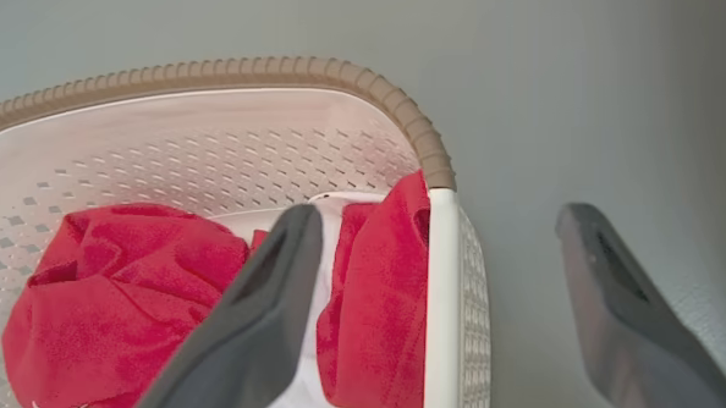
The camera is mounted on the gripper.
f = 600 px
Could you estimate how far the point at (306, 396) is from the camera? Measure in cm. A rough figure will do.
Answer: Around 29 centimetres
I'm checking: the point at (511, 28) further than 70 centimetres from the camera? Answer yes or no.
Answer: No
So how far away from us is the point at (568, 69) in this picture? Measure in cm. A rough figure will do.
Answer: Around 32 centimetres
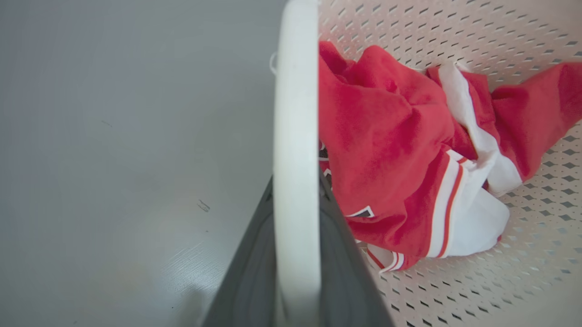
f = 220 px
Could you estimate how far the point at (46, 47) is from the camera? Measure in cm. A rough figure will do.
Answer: Around 23 centimetres
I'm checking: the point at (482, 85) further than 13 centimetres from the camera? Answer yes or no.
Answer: Yes
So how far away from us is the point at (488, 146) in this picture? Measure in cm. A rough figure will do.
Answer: Around 18 centimetres
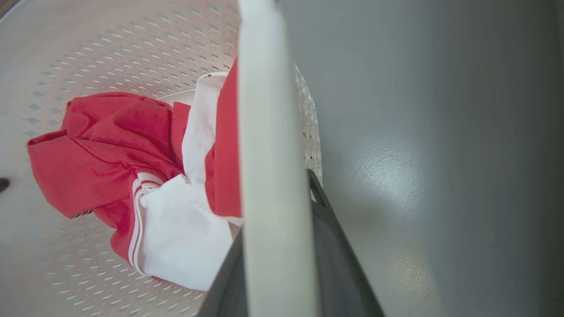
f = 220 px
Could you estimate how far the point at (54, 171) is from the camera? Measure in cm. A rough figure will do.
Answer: Around 16 centimetres
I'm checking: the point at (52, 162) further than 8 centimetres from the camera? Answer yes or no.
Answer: Yes
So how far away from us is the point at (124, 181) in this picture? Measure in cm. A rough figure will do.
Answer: Around 17 centimetres
